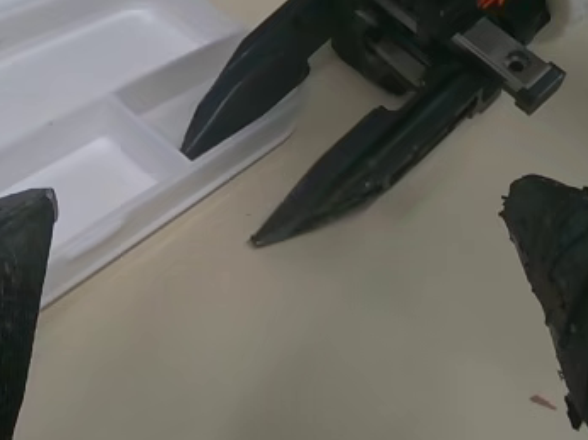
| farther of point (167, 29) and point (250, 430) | point (167, 29) |
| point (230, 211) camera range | 7.8 inches |
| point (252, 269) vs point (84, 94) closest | point (252, 269) |
